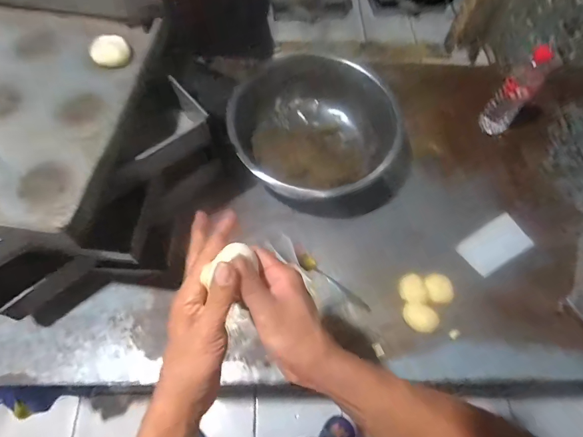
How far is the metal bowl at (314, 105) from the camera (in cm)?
81.6
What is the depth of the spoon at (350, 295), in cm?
74.6
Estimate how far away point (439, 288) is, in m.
0.720
